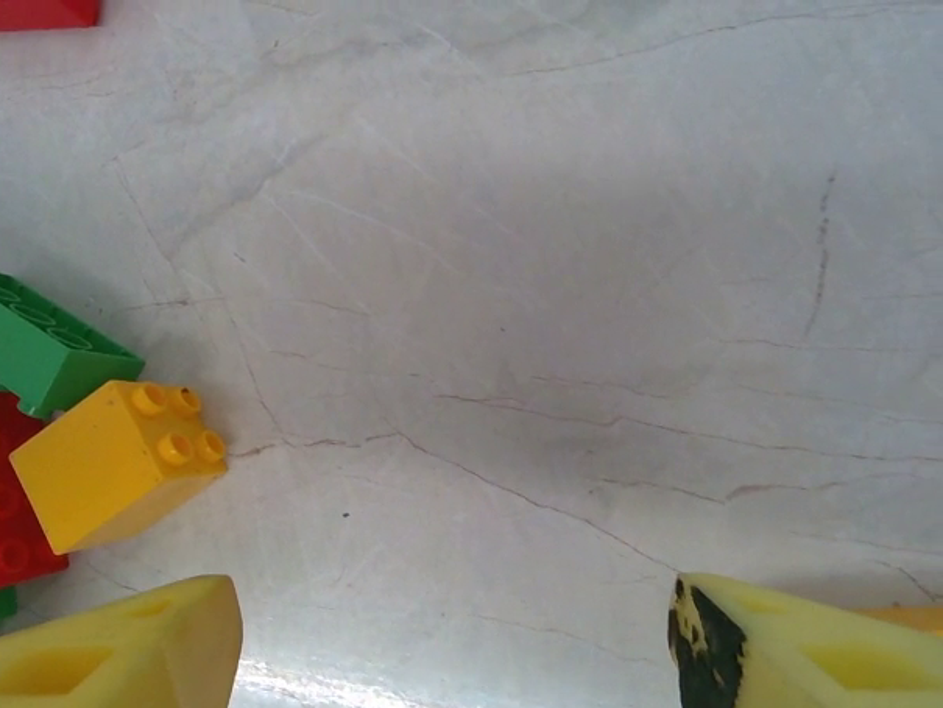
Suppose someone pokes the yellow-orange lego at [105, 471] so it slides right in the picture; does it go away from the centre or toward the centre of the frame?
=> toward the centre
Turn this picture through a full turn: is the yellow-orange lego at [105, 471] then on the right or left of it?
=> left
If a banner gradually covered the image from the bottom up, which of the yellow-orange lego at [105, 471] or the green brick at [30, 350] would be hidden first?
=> the yellow-orange lego
